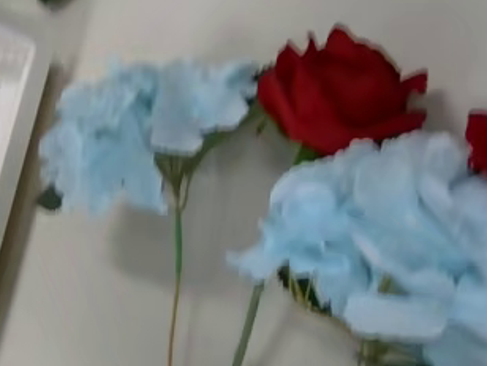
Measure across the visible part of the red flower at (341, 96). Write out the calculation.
True size: about 7.9 cm
Edges: (275, 62), (407, 131)
Apparent size = sqrt((407 - 275)^2 + (131 - 62)^2) = 149 px
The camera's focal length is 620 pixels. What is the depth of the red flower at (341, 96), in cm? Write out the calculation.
Depth = focal length * true size / apparent size = 620 * 7.9 / 149 = 32.9 cm
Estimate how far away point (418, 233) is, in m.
0.246
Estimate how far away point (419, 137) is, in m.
0.292
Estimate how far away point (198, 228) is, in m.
0.450
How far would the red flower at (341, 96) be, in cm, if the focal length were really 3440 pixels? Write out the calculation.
Depth = focal length * true size / apparent size = 3440 * 7.9 / 149 = 182.4 cm
